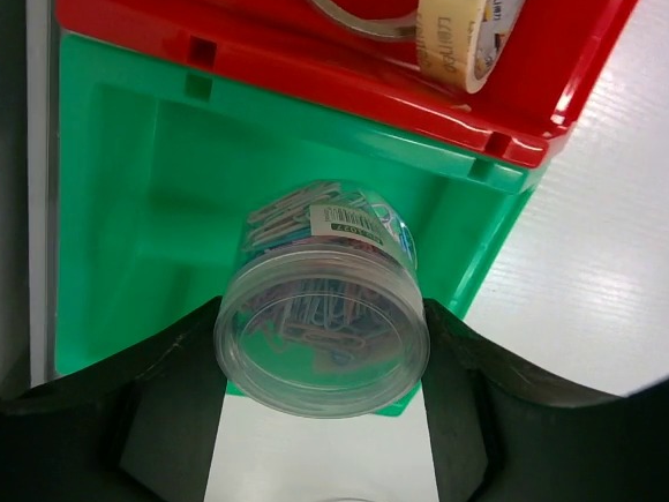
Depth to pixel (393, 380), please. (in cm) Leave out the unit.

13.0

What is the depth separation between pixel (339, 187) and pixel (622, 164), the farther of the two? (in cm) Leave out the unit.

7.7

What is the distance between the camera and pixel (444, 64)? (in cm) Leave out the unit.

14.2

